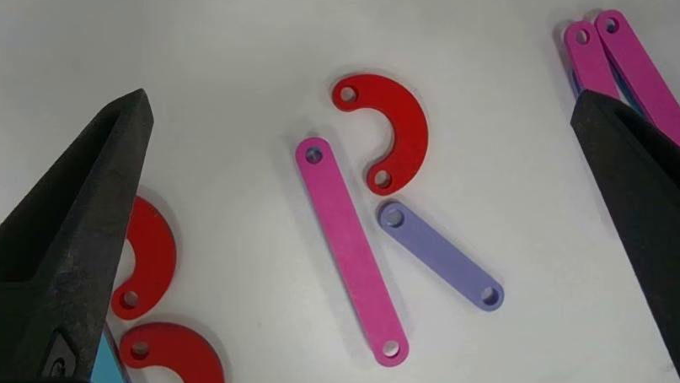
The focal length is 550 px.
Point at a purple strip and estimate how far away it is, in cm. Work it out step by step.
Pixel: (441, 255)
Opposite edges: (380, 205), (501, 306)
Size in pixels = √((501 - 380)² + (306 - 205)²) = 158 px
Real size ≈ 9.2 cm
Distance from the camera = focal length · real size / size in pixels = 550 · 9.2 / 158 = 32.0 cm
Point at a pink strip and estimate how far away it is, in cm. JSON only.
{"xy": [350, 249], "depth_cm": 29.3}
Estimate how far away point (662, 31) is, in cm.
33.3
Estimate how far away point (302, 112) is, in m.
0.305
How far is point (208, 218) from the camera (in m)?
0.296
